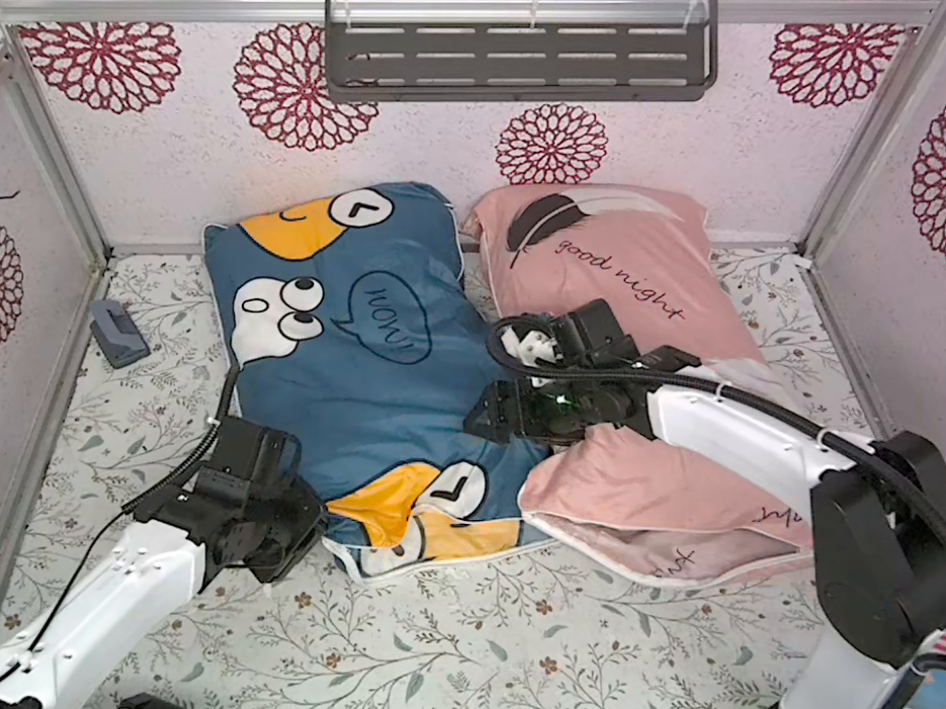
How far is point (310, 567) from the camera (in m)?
0.903
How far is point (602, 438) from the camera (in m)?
0.831
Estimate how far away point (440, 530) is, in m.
0.924
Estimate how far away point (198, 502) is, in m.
0.626
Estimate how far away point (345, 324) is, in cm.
105.2
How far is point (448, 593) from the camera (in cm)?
88.5
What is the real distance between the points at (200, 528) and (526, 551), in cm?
45.3
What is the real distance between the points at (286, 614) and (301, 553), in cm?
13.3
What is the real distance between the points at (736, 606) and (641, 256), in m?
0.450
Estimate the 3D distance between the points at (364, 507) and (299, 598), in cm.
13.2
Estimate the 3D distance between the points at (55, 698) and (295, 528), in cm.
33.3
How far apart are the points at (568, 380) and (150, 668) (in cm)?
55.5
